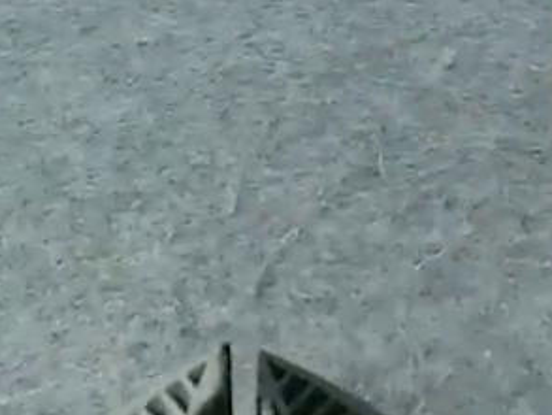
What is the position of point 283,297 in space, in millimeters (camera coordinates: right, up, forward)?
(3, -36, 344)

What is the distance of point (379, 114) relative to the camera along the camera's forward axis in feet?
1.36

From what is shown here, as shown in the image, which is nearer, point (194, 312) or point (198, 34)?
point (194, 312)

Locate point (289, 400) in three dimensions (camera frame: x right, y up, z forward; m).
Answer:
(0.002, -0.028, 0.124)

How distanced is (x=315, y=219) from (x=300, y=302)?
0.153ft

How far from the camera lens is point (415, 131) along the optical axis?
0.41 meters

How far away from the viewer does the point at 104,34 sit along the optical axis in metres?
0.48

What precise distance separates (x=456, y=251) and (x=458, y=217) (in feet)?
0.07

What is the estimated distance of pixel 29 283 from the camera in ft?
1.18

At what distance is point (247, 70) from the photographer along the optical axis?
0.45 meters

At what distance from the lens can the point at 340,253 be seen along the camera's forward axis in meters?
0.36

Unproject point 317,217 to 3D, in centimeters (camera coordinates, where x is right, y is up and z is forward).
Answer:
(1.8, -0.5, 37.4)

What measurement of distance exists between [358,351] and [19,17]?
0.29m

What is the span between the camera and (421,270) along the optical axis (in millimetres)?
347

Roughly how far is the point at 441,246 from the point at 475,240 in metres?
0.01

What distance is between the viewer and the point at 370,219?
0.37 m

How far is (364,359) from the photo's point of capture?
1.047 ft

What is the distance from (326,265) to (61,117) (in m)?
0.16

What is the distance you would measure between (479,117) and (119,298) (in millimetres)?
194
